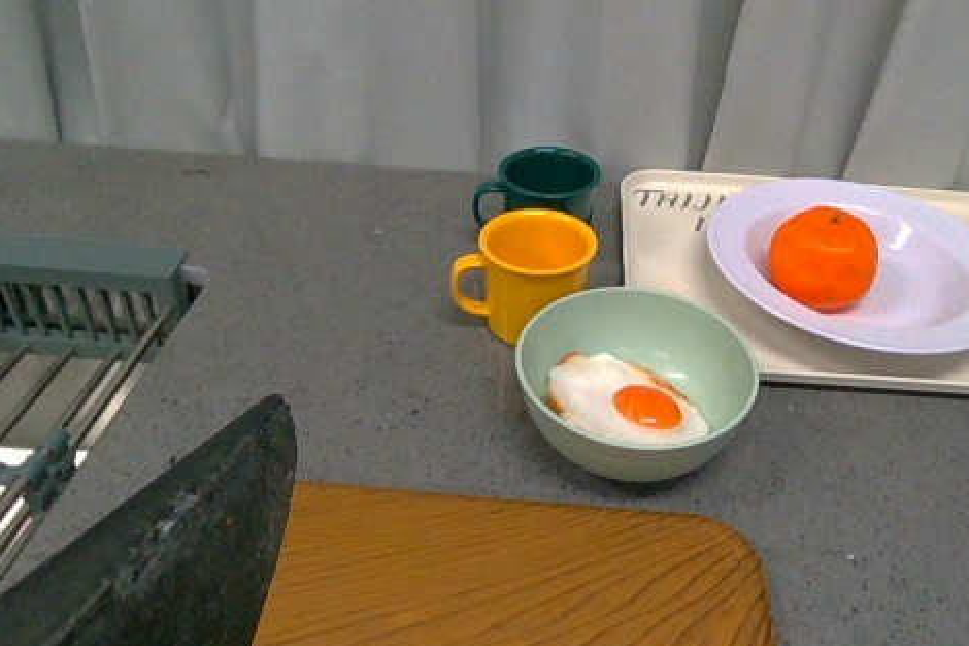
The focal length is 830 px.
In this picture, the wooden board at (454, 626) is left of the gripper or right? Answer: Left, I think.
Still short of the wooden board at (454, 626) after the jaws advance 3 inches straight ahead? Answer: yes
